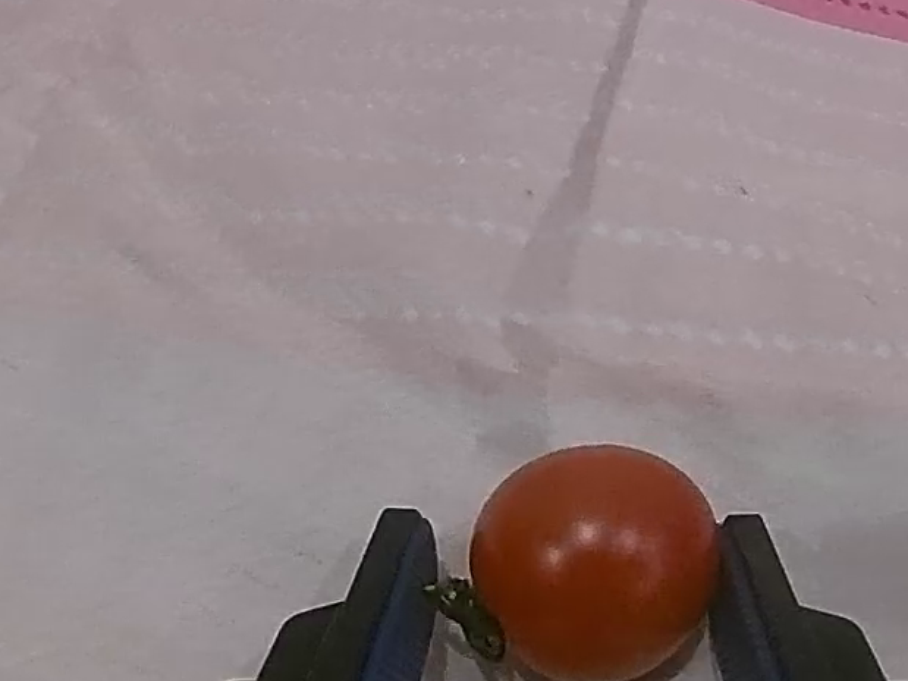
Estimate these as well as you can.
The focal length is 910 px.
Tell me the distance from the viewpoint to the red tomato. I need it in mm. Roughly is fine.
98
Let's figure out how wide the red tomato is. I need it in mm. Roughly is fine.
28
